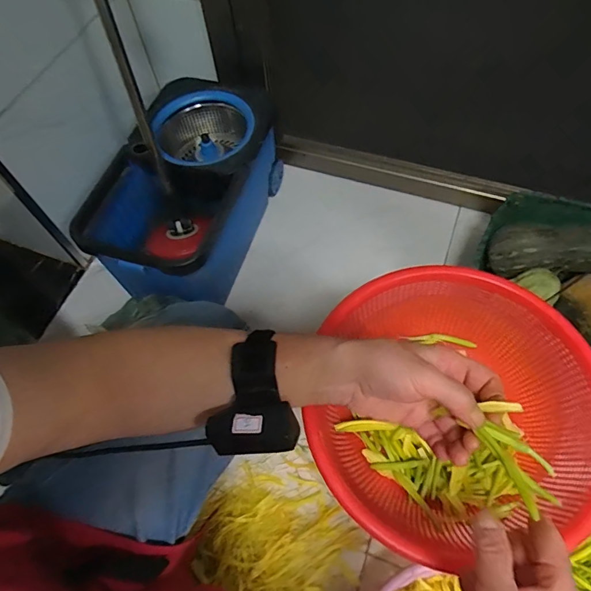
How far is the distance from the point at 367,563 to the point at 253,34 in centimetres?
97.1

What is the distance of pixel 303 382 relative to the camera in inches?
14.25

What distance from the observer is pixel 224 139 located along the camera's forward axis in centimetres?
96.8

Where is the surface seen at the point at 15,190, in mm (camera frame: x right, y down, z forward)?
(-476, -179, 758)

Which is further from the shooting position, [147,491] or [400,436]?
[400,436]

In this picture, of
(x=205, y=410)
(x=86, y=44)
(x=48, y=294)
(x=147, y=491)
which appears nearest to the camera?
(x=205, y=410)

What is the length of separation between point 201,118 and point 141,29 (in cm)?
20.5

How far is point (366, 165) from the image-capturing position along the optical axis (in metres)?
1.077

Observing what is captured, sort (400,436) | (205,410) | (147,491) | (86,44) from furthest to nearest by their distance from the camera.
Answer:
1. (86,44)
2. (400,436)
3. (147,491)
4. (205,410)

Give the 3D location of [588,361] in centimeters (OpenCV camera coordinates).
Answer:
(29.0, 6.5, 44.2)

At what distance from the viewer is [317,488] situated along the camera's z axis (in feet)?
2.564

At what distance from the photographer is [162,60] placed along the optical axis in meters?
1.009

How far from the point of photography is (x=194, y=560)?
2.313ft

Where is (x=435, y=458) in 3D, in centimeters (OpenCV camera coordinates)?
(14.7, 17.1, 46.7)

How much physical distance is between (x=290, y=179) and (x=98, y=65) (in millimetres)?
481

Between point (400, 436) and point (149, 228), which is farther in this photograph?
point (149, 228)

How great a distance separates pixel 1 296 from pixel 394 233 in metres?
0.889

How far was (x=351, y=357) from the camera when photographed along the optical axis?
13.90 inches

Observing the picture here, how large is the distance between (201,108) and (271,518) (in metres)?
0.786

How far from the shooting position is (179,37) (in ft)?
3.048

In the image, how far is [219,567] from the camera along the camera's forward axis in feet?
2.309

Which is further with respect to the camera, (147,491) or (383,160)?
(383,160)

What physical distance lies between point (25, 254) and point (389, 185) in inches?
32.98
